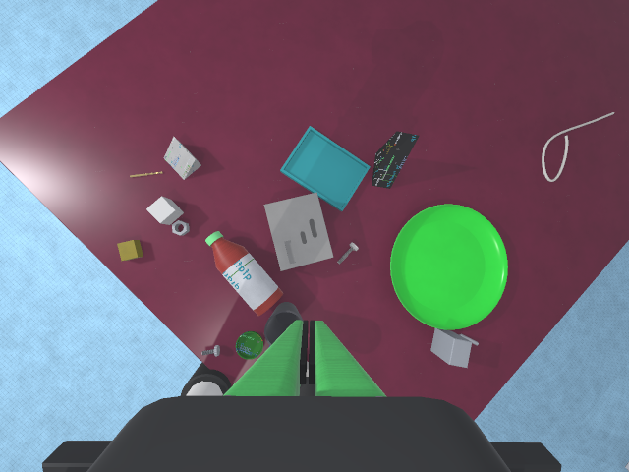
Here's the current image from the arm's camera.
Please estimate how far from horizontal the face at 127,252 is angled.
0 degrees
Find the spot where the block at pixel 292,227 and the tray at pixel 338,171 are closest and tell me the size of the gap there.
0.7cm
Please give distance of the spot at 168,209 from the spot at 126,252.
11.4cm
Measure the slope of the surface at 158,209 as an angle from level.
0 degrees
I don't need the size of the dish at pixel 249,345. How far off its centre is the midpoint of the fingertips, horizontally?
17.9cm
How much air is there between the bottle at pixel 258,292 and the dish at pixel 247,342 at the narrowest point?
4.3cm
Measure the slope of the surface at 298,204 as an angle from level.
0 degrees
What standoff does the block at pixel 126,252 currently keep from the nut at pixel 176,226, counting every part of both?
6.9cm
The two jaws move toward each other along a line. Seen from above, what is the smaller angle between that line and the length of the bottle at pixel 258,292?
49 degrees
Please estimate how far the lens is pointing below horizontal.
84 degrees
